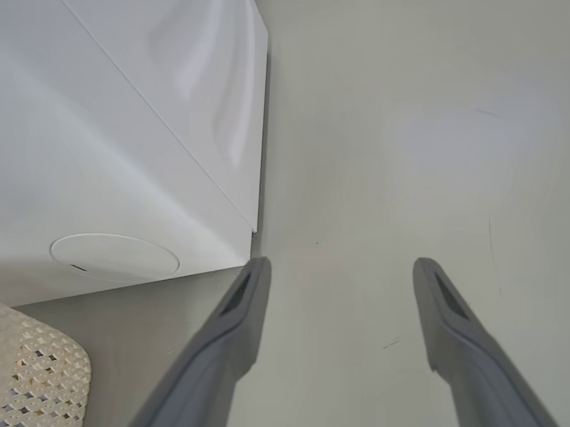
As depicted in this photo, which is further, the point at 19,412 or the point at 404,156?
the point at 404,156

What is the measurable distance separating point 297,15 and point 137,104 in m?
0.46

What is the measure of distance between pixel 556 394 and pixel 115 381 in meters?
0.39

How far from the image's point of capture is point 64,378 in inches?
13.65

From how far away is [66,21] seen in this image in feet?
0.64

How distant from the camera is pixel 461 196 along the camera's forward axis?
325 mm

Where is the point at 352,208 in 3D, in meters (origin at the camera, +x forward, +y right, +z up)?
(0.367, 0.070, 0.005)

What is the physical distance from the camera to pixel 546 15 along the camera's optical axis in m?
0.40

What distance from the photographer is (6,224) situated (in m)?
0.29

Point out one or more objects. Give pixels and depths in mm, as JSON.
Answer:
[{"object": "washing machine", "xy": [45, 130], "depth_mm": 205}]

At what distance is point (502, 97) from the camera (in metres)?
0.36

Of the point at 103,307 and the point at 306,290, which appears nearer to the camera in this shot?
the point at 306,290

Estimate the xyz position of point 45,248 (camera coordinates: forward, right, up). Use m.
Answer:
(0.324, -0.200, -0.029)

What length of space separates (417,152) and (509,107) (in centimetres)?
10.8

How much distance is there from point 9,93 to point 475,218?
0.34 meters

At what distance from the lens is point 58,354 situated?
35.0cm

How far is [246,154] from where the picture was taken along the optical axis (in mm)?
388

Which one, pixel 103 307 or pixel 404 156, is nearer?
pixel 404 156
